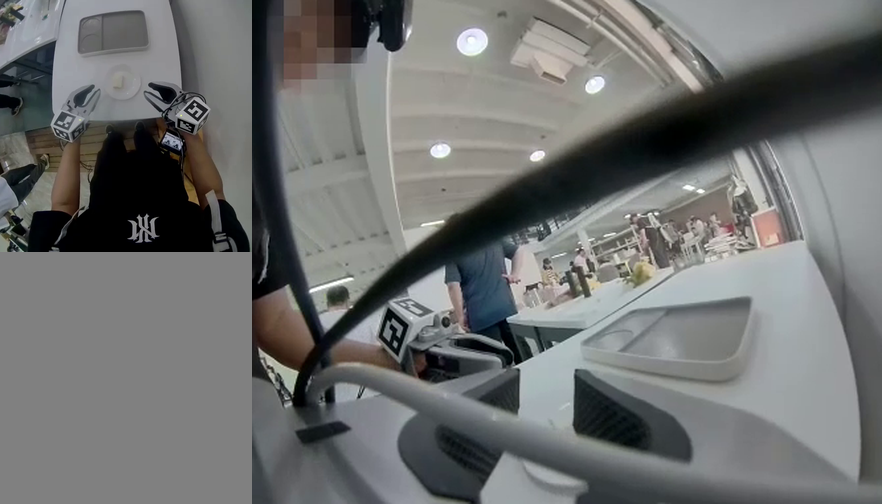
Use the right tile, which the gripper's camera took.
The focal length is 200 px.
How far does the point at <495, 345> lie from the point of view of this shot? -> 27.4 cm from the camera.
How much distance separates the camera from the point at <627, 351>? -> I'd say 34.8 cm.
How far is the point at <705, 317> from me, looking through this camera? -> Roughly 36.0 cm.
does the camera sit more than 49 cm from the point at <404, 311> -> no
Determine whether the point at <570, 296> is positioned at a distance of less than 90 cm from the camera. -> no
